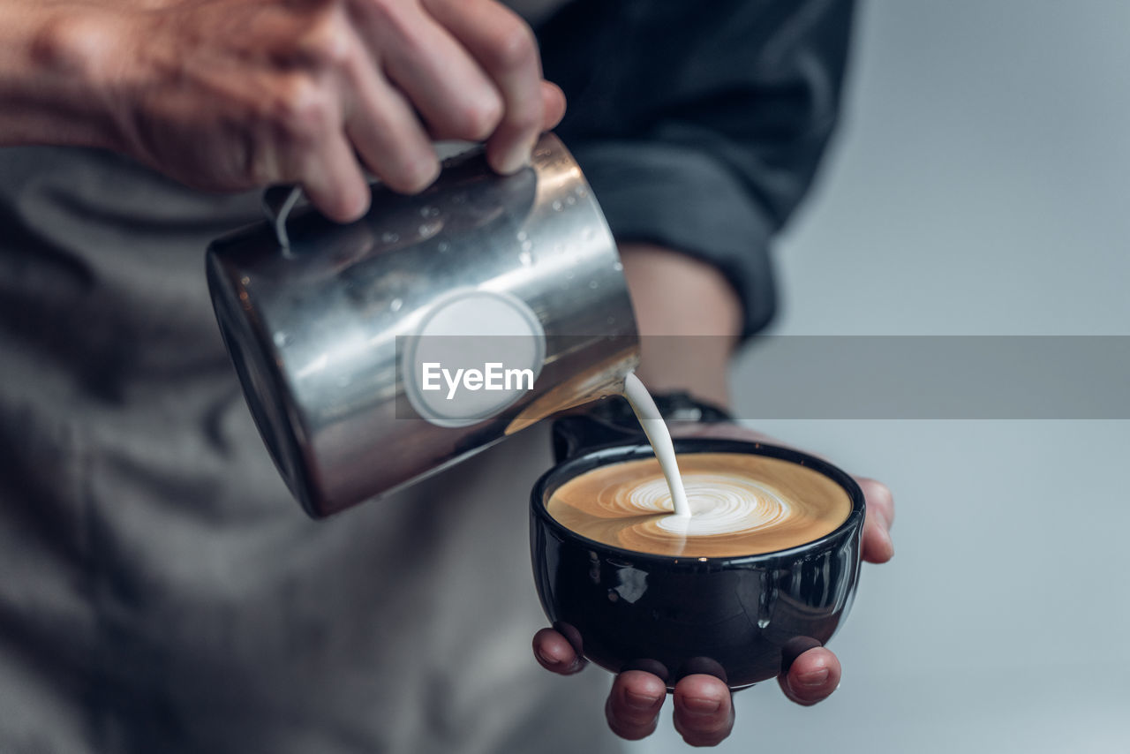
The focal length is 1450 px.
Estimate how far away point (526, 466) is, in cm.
57.0
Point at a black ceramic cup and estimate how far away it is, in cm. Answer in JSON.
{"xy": [693, 589], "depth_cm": 40.0}
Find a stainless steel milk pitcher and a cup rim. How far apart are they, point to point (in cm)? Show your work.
Stainless steel milk pitcher: pixel (420, 321), depth ≈ 38.7 cm
Cup rim: pixel (697, 447), depth ≈ 49.9 cm
Gap in the image plane ≈ 9.3 cm
Depth gap = 49.9 - 38.7 = 11.2 cm
Total distance = √(gap in the image plane² + depth gap²) = √(9.3² + 11.2²) = 14.6 cm
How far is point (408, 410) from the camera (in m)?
0.392
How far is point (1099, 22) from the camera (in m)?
0.727
